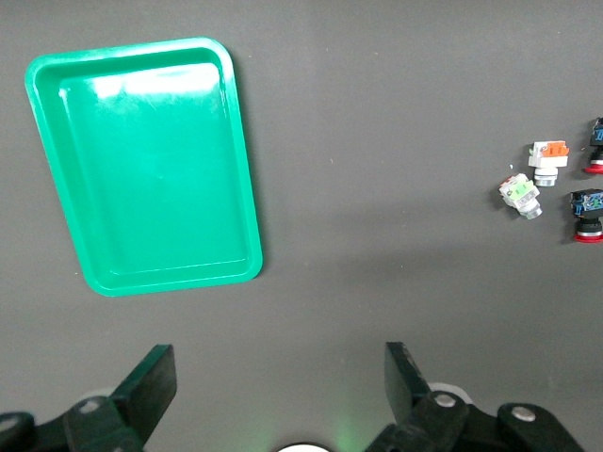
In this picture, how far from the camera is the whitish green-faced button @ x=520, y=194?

~0.510 m

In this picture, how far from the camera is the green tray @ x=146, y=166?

~0.518 m

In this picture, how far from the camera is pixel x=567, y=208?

~0.548 m

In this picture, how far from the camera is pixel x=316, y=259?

~0.564 m

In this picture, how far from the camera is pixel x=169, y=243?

~0.551 m

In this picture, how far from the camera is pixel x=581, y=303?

~0.594 m

